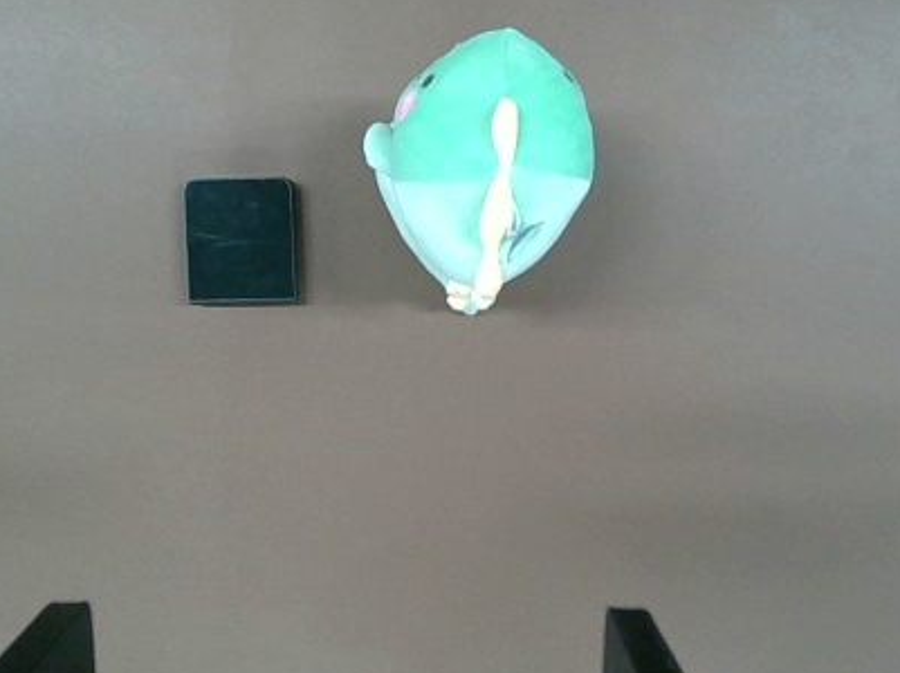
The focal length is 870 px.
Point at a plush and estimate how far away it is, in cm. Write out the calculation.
Location: (481, 162)
Edges: (409, 84), (556, 238)
Apparent size = sqrt((556 - 409)**2 + (238 - 84)**2) = 213 px
True size ~ 10.7 cm
Distance = focal length * true size / apparent size = 870 * 10.7 / 213 = 43.7 cm
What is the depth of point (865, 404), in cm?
60.7
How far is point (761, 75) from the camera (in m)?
0.58
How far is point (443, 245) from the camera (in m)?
0.43
